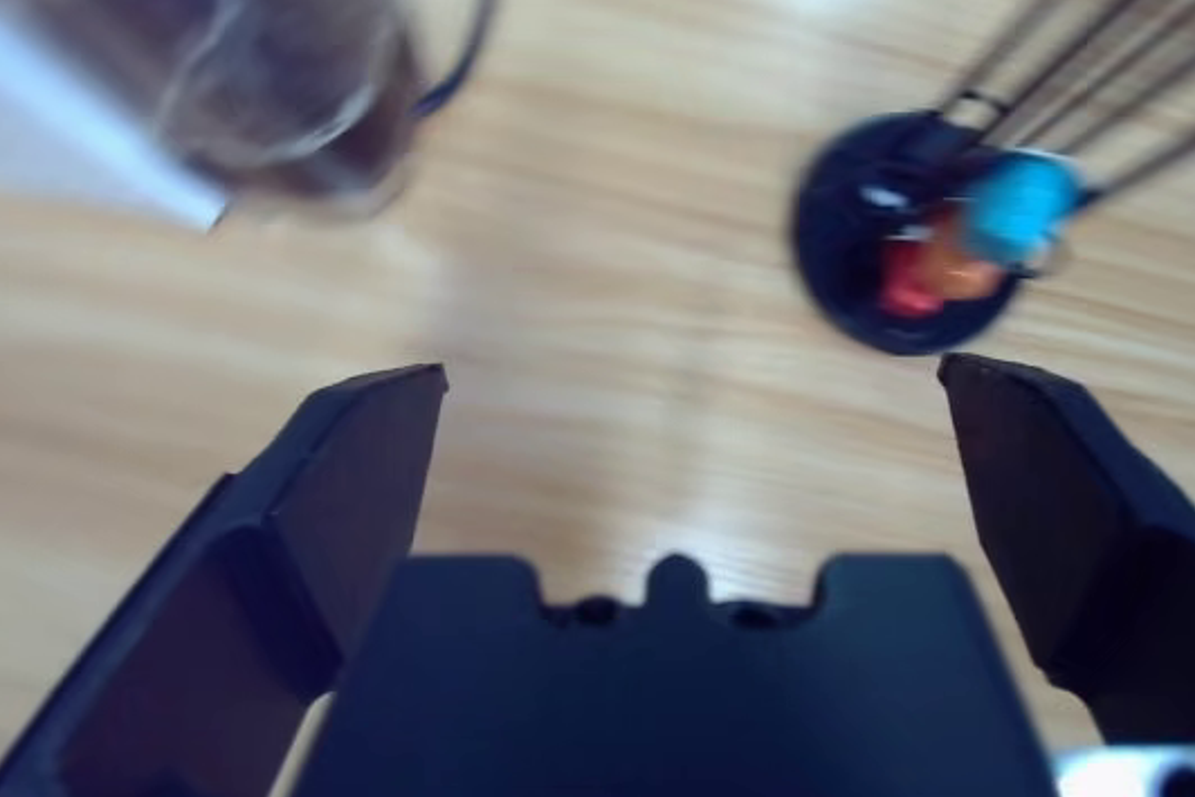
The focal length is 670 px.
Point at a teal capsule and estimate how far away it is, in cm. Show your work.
Pixel: (1023, 198)
Edges: (968, 188), (1061, 222)
Size in the image = √((1061 - 968)² + (222 - 188)²) = 99 px
Physical size ≈ 2.8 cm
Distance = focal length · physical size / size in the image = 670 · 2.8 / 99 = 18.9 cm
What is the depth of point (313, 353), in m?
0.264
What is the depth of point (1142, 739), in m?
0.074
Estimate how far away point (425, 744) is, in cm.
4.5
